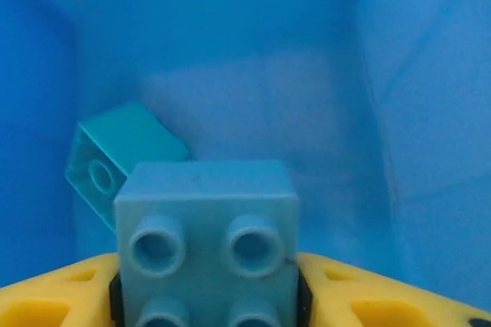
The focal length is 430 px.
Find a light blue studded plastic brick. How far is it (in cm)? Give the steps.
Location: (205, 214)
Opposite edges: (121, 268), (298, 268)
Apparent size = 298 − 121 = 177 px
Real size ≈ 3.0 cm
Depth = focal length × real size / apparent size = 430 × 3.0 / 177 = 7.3 cm
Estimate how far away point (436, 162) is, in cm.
11.8
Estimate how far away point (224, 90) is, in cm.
18.1
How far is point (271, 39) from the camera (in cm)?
18.3
